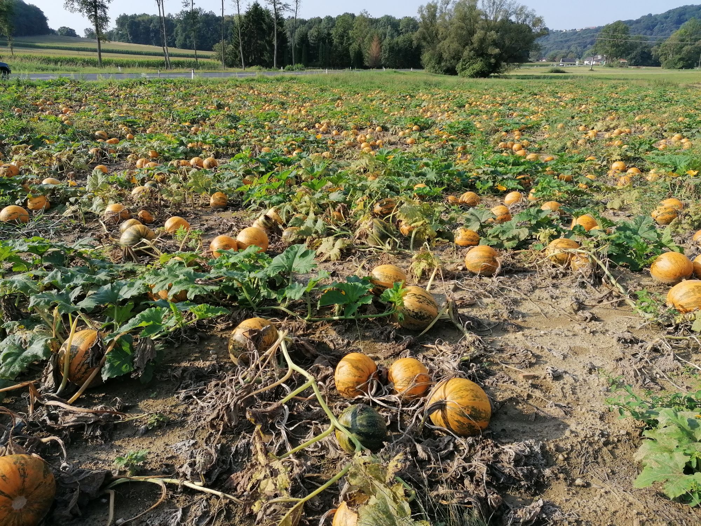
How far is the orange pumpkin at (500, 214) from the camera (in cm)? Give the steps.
Opposite edges: (497, 205), (504, 221)
Actual size ~ 23.0 cm
Size in the image = sqrt((504 - 497)**2 + (221 - 205)**2) = 17 px
Focal length ~ 430 px
Distance = focal length * actual size / size in the image = 430 * 23.0 / 17 = 581.8 cm
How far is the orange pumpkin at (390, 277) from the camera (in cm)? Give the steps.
Opposite edges: (371, 282), (404, 272)
Actual size ~ 29.9 cm
Size in the image = sqrt((404 - 371)**2 + (282 - 272)**2) = 34 px
Distance = focal length * actual size / size in the image = 430 * 29.9 / 34 = 378.1 cm
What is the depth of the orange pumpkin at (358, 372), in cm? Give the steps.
Opposite edges: (354, 352), (354, 397)
Actual size ~ 29.1 cm
Size in the image = 397 - 352 = 45 px
Distance = focal length * actual size / size in the image = 430 * 29.1 / 45 = 278.1 cm
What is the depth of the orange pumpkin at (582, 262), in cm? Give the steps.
Opposite edges: (569, 262), (592, 262)
Actual size ~ 22.4 cm
Size in the image = 592 - 569 = 23 px
Distance = focal length * actual size / size in the image = 430 * 22.4 / 23 = 418.8 cm
